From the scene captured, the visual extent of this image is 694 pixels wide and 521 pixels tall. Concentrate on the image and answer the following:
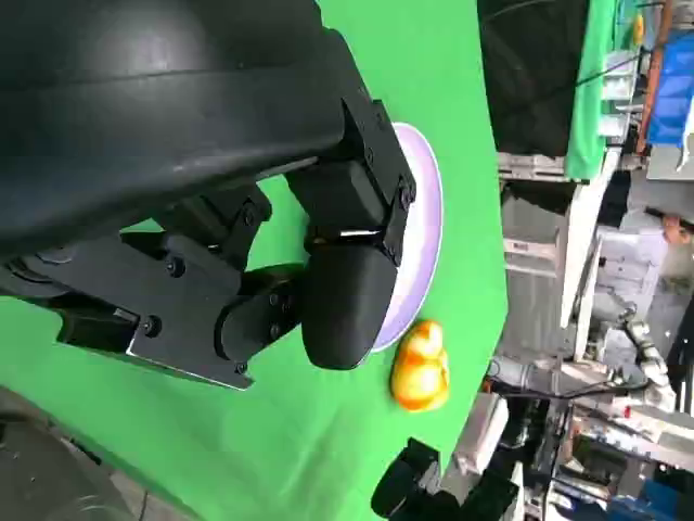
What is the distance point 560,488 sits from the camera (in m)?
2.940

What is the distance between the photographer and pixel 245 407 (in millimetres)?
283

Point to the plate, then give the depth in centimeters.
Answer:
(427, 233), 44.4 centimeters

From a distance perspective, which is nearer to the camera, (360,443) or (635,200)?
(360,443)

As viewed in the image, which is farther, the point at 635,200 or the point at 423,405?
the point at 635,200

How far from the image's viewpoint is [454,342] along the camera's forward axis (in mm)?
634

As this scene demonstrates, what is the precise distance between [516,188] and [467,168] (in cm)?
255.6

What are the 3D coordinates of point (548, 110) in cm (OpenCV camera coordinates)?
(45.6, -35.6, 99.0)

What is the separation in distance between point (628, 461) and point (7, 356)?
342.0 cm

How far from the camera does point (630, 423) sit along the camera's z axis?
235.5 centimetres

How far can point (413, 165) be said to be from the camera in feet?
1.324

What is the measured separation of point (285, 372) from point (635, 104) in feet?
3.670

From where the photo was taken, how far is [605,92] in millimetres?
941

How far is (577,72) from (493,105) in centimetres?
20.0

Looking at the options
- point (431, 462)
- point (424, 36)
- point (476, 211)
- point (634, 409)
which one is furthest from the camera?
point (634, 409)

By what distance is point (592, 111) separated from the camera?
0.949 m

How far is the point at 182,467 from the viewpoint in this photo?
247 millimetres

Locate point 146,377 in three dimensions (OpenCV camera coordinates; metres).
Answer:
(-0.106, 0.060, 0.219)
